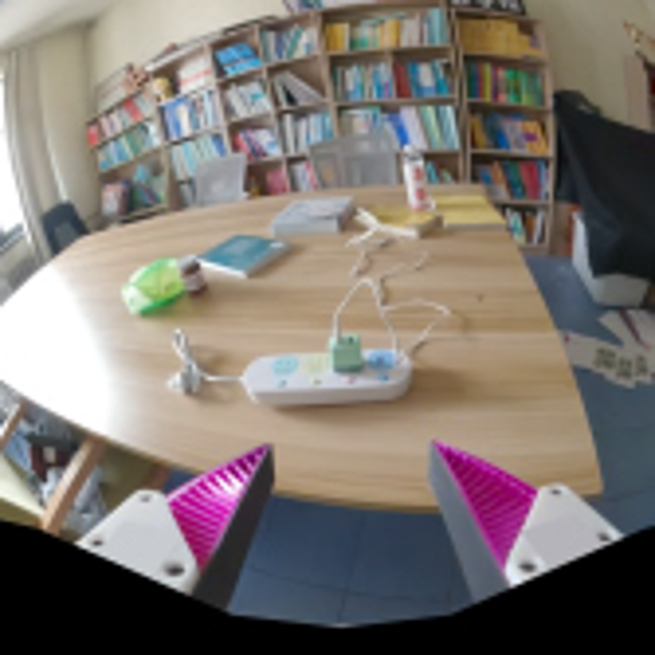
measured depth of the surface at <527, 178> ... 1.83 m
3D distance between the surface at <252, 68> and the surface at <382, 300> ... 2.19 m
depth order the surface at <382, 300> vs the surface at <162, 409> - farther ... the surface at <382, 300>
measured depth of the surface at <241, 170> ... 2.25 m
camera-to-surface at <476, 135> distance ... 1.78 m
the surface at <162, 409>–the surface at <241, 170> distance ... 2.19 m
